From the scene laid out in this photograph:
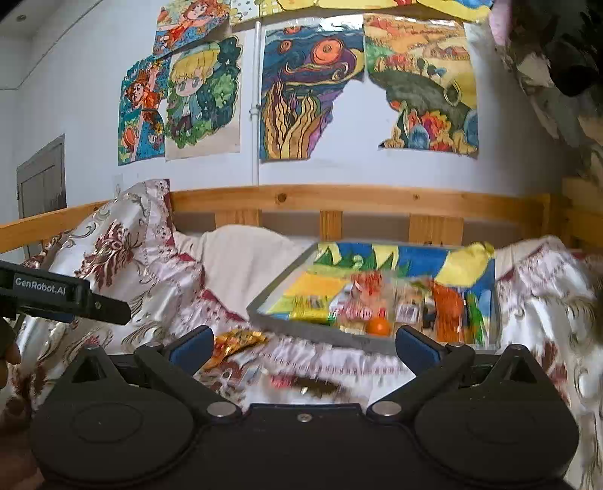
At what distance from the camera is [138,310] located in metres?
0.367

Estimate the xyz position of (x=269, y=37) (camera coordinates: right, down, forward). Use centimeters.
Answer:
(-9.4, -58.6, 56.3)

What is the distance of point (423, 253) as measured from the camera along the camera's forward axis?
1.623ft

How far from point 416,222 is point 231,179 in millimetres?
469

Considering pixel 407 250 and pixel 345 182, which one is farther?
pixel 345 182

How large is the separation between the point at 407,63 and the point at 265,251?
0.550 m

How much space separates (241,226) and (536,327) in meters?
0.588

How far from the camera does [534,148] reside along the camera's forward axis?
468mm

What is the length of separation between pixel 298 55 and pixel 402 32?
10.49 inches

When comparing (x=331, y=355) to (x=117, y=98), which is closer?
(x=331, y=355)

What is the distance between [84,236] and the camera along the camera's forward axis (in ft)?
1.404

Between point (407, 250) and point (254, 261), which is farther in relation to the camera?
point (254, 261)

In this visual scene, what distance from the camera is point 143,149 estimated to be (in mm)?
746

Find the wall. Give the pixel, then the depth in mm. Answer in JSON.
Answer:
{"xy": [248, 75], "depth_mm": 607}

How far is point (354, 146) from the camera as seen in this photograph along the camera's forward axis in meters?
0.601

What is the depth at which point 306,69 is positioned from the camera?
1.873 feet

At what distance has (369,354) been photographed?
334 millimetres

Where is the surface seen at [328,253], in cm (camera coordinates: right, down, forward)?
(4.8, -1.4, 58.9)
